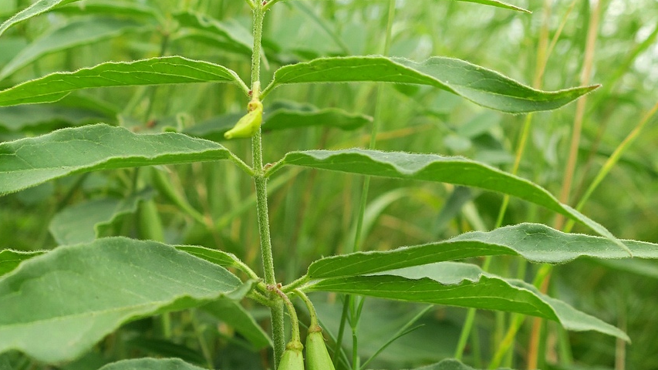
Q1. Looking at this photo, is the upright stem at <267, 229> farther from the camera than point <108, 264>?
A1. yep

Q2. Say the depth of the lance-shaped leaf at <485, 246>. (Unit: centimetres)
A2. That's 18.7 centimetres.

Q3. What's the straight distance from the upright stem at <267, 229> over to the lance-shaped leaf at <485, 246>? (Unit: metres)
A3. Looks like 0.045 metres.

